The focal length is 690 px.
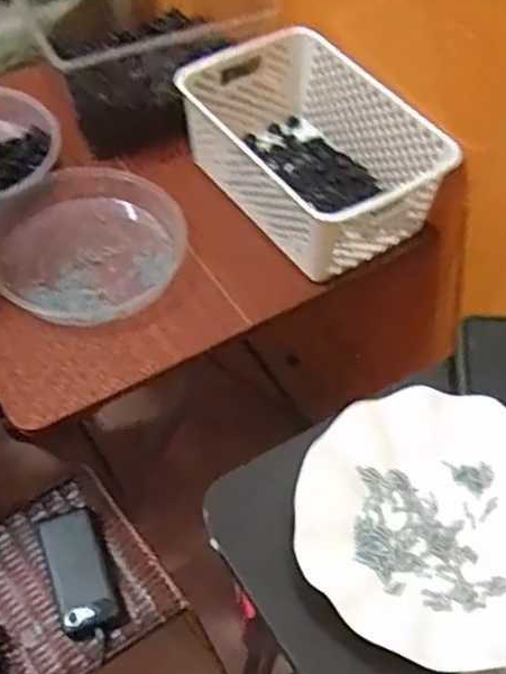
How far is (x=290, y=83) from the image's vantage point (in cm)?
102.7

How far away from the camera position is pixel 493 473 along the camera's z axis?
17.95 inches

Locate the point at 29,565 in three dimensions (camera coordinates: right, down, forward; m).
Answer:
(-0.287, 0.293, 0.838)

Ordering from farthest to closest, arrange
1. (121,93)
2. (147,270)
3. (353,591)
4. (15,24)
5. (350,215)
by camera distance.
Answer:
1. (15,24)
2. (121,93)
3. (147,270)
4. (350,215)
5. (353,591)

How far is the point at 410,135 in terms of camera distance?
2.933 feet

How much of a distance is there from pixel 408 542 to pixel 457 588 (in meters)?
0.040

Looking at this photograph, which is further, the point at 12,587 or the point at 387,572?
the point at 12,587

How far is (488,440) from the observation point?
46.4 cm

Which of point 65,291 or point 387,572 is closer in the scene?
point 387,572

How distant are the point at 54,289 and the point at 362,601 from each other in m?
0.580

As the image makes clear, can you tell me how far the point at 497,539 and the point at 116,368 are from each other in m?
0.471

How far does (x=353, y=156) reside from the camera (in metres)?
0.994

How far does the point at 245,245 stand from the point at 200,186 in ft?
0.355

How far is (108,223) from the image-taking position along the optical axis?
909mm

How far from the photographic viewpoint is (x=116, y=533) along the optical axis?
859mm

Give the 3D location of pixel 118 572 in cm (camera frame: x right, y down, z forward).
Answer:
(-17.0, 29.7, 82.5)

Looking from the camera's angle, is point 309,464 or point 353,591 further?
point 309,464

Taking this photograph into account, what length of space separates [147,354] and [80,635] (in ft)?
1.127

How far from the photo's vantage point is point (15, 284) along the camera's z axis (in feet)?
2.741

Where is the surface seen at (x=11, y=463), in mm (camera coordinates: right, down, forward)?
(-471, 249, 1312)

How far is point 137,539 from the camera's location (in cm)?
85.0

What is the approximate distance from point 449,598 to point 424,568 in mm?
23

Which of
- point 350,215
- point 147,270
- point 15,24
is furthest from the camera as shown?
point 15,24
